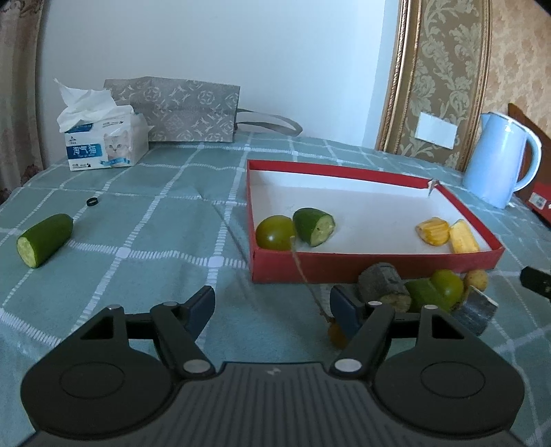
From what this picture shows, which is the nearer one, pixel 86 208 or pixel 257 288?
pixel 257 288

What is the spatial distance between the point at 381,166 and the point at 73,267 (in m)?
0.56

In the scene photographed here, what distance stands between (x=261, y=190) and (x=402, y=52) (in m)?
0.64

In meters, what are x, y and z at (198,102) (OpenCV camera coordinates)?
(-0.144, -0.244, 0.441)

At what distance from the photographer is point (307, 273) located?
7.61 inches

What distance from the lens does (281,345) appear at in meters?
0.15

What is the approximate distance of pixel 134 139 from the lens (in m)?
0.34

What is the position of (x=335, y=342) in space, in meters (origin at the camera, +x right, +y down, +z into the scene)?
(0.040, 0.074, 0.153)

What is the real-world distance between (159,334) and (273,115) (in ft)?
1.94

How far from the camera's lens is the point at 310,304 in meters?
0.18

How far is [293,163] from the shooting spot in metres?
0.34

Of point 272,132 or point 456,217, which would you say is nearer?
point 456,217

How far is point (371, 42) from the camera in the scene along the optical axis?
2.001 ft

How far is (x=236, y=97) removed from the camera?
444mm

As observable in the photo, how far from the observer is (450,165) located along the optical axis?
0.75 m

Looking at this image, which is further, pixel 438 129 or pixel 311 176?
pixel 438 129

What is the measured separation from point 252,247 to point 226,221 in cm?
8.7

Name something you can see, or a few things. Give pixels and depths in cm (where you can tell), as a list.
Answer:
- small black ring (92,201)
- grey paper bag (179,110): 43.9 cm
- grey-brown chunk (384,287): 16.5 cm
- tissue box (103,143): 32.0 cm
- red tray (340,266): 19.1 cm
- green round fruit (274,232): 20.5 cm
